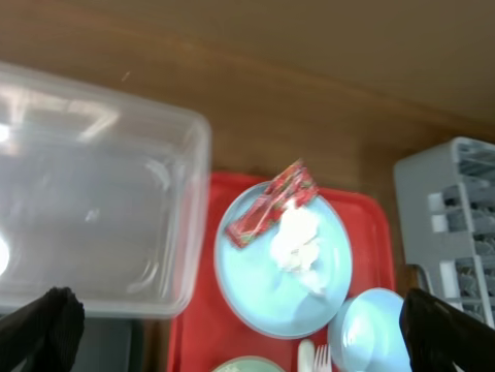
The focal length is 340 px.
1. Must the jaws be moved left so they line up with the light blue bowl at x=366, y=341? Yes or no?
No.
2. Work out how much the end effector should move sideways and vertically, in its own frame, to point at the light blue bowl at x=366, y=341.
Right by 6.3 inches and down by 11.4 inches.
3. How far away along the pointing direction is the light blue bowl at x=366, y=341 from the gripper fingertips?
Approx. 8.8 inches.
